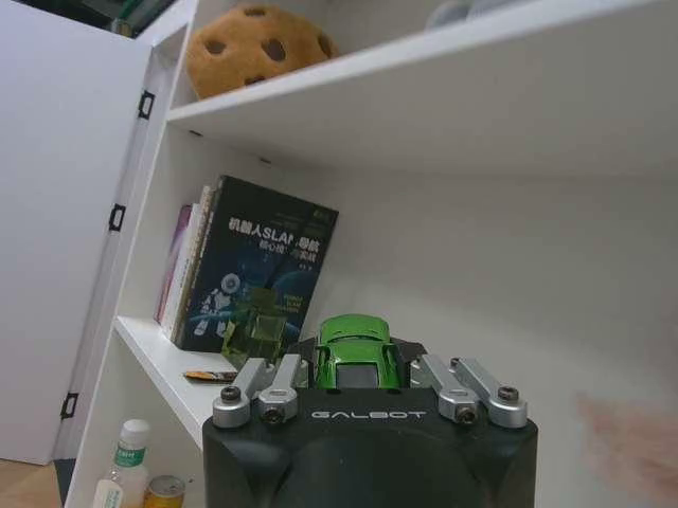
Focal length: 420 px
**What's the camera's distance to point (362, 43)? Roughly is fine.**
2 feet.

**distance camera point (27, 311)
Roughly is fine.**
6 feet.

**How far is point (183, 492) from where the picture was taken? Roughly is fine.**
2 feet.

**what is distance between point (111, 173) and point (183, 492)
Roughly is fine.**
5 feet.

